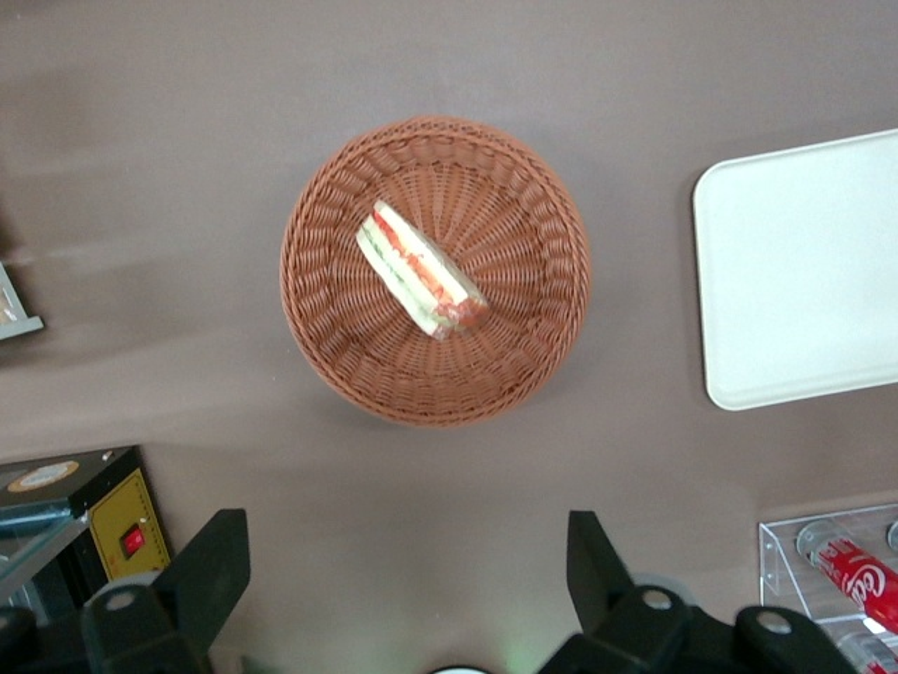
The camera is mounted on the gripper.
right shift needed to reach the basket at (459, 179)? (Y/N)
Answer: Y.
